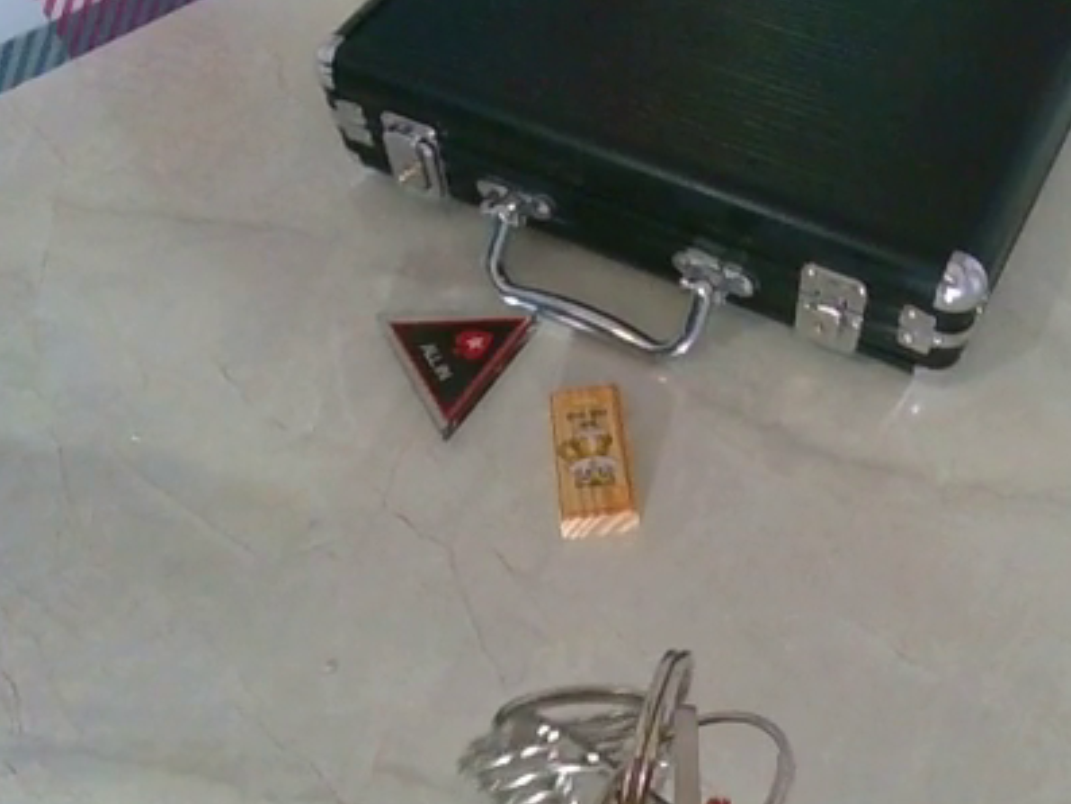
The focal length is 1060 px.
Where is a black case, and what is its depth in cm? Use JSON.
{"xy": [791, 87], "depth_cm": 42.9}
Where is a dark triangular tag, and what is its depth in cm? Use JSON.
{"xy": [457, 357], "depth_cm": 43.6}
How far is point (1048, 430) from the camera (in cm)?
42.5
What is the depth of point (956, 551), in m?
0.40
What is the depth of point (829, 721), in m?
0.37
